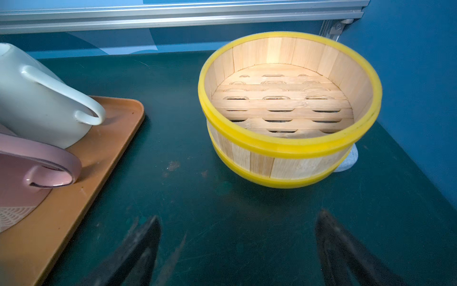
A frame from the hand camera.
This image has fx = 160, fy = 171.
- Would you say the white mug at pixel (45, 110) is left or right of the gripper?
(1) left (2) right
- (1) left
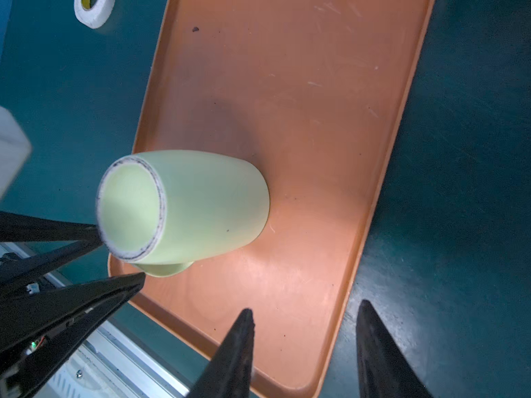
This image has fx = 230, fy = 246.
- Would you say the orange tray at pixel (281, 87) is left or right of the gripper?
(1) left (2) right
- (1) left
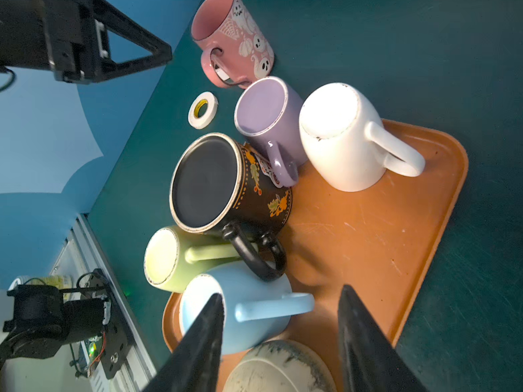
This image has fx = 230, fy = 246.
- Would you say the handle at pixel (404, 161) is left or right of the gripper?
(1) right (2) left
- (1) right
